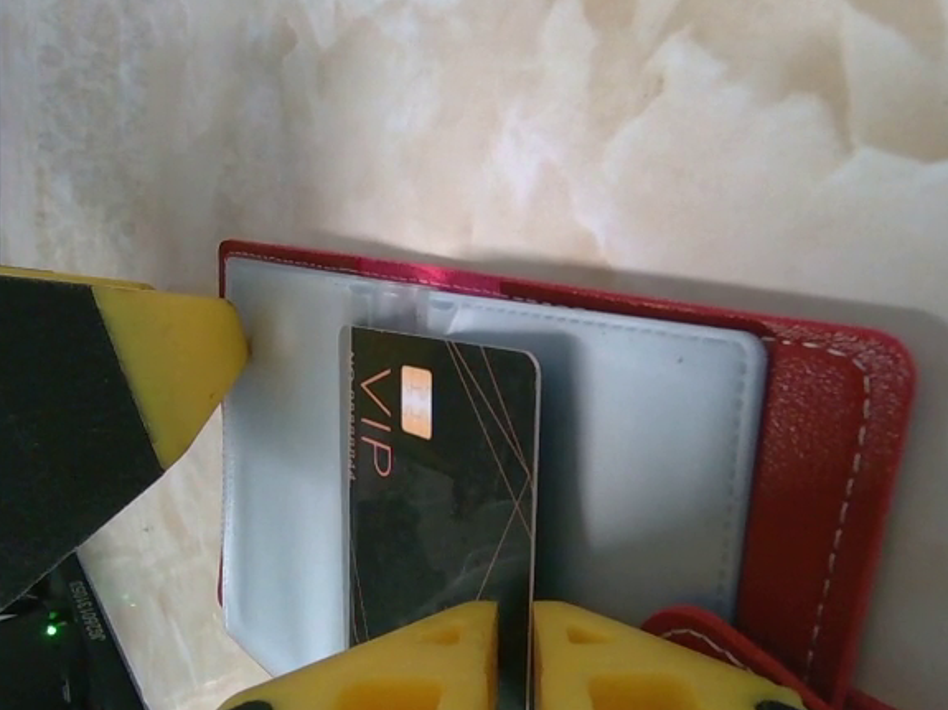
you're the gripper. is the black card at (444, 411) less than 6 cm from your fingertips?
yes

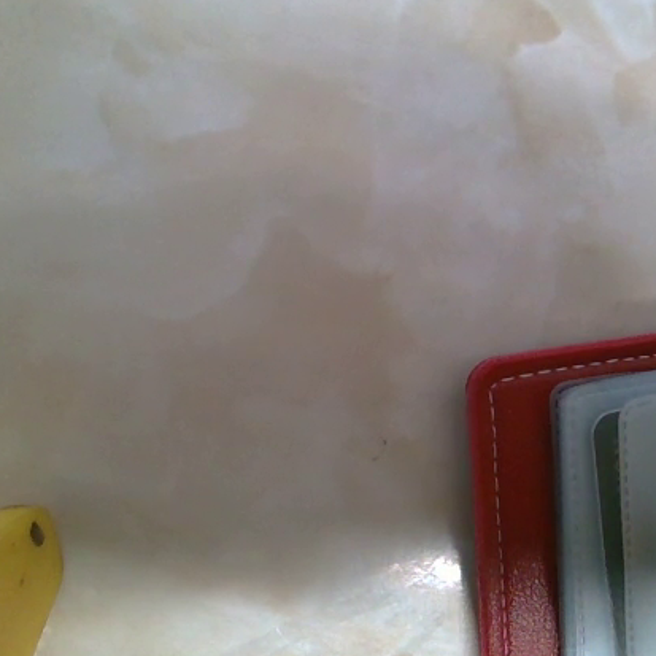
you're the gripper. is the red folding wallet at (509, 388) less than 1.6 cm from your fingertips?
no

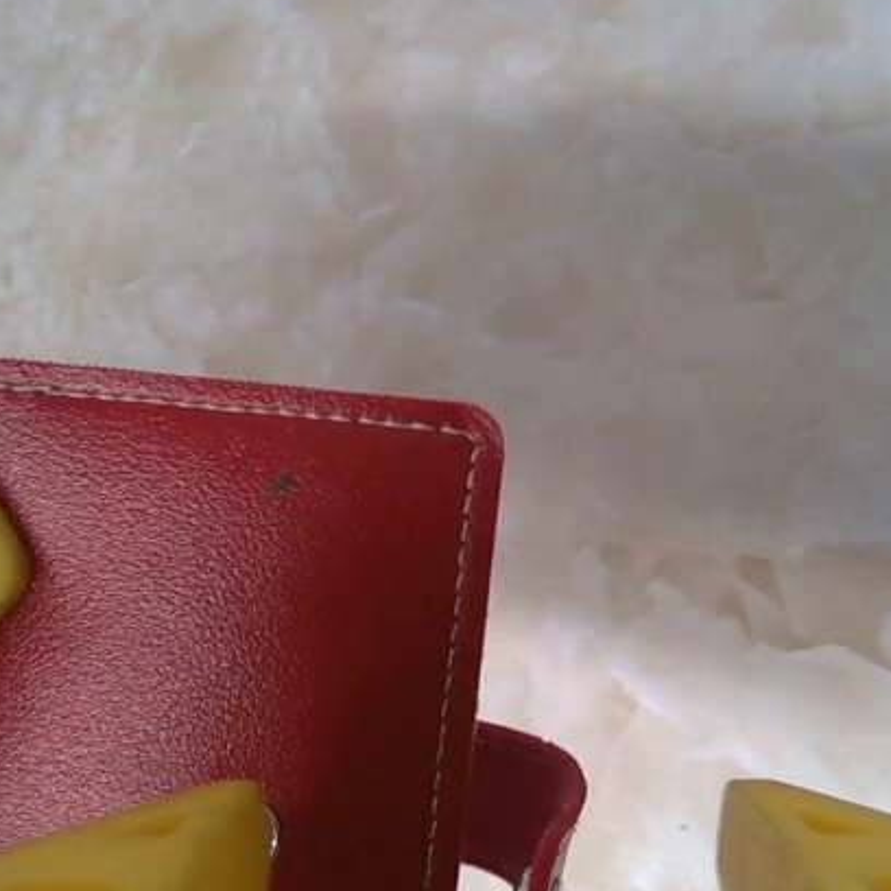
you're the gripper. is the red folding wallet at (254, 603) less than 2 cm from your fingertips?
no

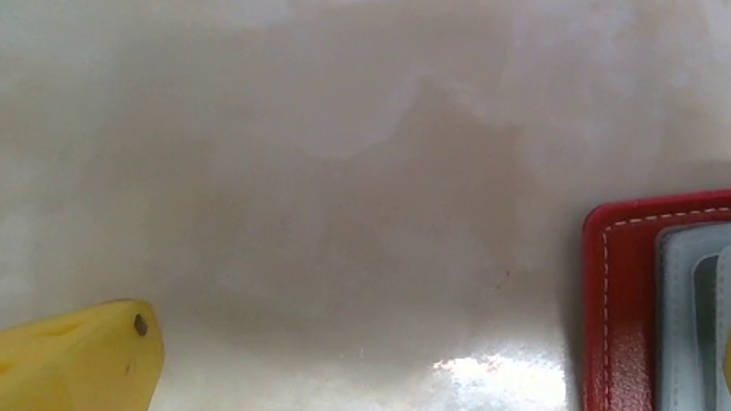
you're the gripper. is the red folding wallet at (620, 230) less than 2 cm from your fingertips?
no

